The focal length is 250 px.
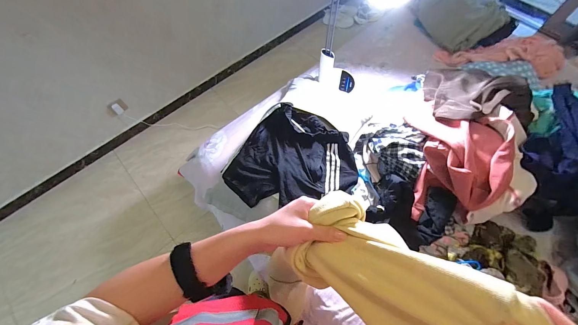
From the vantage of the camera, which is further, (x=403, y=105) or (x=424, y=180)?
(x=403, y=105)

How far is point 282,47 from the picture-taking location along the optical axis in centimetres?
182.3

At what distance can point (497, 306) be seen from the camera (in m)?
0.230

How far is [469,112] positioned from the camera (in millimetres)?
790

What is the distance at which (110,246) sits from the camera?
4.588 feet

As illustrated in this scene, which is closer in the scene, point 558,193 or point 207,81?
point 558,193

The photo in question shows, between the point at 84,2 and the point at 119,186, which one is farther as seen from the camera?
the point at 119,186

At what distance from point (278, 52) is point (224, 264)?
172.2cm

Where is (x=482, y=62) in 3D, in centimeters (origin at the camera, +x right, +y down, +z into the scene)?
(87.3, -45.0, 114.0)

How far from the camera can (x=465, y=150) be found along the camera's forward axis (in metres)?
0.766

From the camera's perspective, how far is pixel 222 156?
108.1 cm

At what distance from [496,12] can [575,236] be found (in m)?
1.007

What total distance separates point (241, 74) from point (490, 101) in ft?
4.722

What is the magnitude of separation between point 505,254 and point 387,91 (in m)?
0.742

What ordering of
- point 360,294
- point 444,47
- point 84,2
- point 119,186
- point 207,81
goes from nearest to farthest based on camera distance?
point 360,294 < point 84,2 < point 444,47 < point 119,186 < point 207,81

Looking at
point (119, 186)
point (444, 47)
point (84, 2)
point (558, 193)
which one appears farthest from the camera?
point (119, 186)

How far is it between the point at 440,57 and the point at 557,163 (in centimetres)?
69.6

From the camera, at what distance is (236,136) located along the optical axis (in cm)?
112.3

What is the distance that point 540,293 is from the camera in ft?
2.363

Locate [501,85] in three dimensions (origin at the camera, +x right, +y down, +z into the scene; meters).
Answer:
(0.694, -0.251, 0.825)

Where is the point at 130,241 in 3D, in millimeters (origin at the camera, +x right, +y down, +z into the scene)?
(-894, 447, 1426)

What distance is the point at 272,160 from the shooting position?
90.2cm

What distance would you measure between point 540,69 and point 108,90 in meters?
2.141
